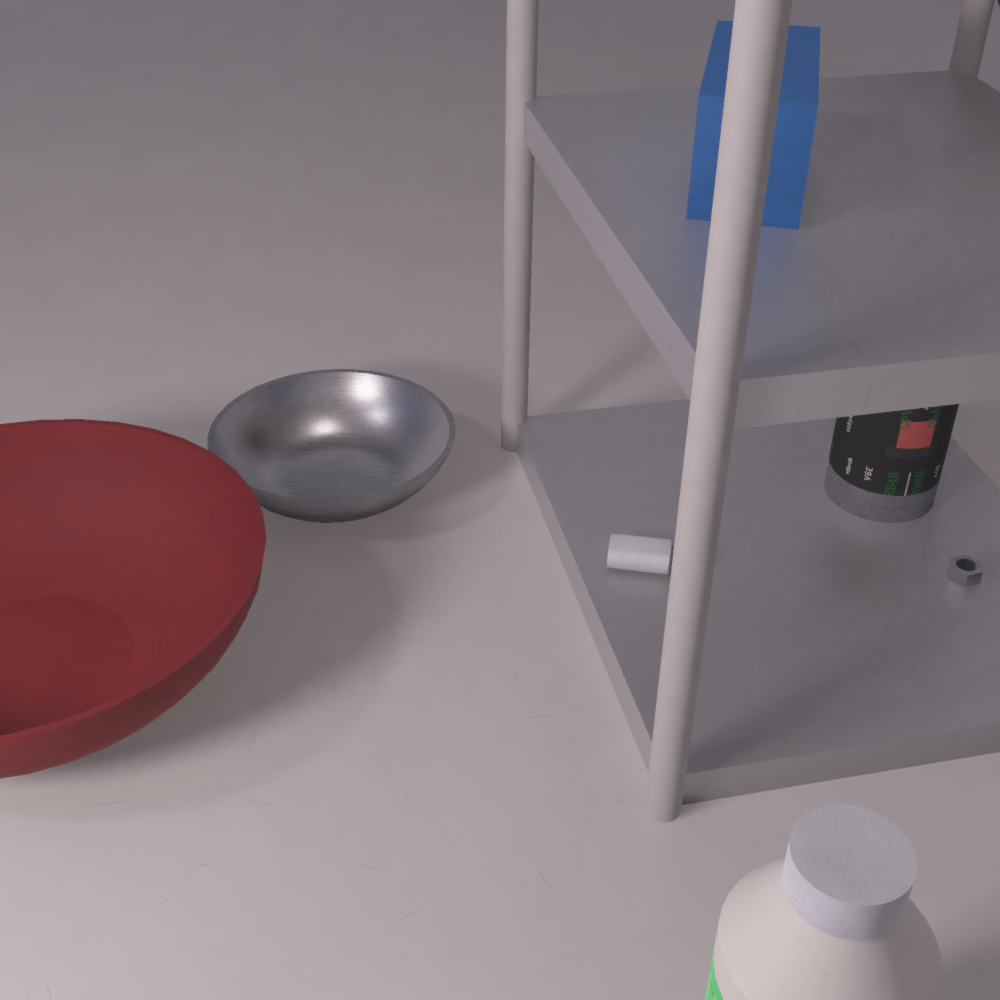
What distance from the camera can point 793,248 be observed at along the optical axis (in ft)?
1.445

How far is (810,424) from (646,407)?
0.269ft

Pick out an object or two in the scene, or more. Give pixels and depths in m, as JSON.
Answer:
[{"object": "bowl", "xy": [334, 442], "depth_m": 0.657}]

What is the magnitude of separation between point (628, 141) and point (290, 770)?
27.8cm

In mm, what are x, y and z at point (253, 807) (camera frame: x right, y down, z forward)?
(-89, 111, 472)

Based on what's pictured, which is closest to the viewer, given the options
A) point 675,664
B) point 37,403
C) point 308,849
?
point 675,664

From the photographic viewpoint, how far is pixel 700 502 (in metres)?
0.385

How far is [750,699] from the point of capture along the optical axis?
0.496 meters

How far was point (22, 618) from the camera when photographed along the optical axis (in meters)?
0.547

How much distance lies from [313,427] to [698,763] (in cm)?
28.4

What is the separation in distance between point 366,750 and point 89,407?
294mm

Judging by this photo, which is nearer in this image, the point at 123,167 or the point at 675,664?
the point at 675,664

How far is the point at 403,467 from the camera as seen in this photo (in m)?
0.638

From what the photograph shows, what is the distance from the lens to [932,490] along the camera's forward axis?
1.923 feet

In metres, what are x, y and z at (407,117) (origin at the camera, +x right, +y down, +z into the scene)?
(-0.074, -0.308, 1.050)

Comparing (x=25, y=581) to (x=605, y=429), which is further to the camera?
(x=605, y=429)

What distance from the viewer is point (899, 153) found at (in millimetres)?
512

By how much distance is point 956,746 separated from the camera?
19.28 inches
